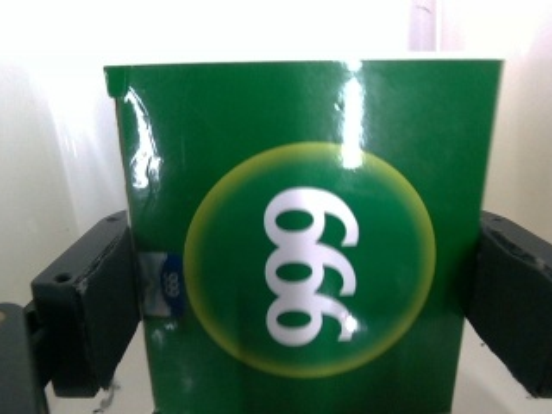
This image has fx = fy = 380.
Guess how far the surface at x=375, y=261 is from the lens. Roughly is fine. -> 8 cm.
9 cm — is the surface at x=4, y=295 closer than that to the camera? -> No.
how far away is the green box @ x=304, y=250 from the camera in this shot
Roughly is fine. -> 8 cm.
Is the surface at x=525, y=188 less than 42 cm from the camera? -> Yes.
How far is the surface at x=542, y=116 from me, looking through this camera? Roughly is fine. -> 17 cm.
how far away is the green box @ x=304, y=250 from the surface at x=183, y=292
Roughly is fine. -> 3 cm.
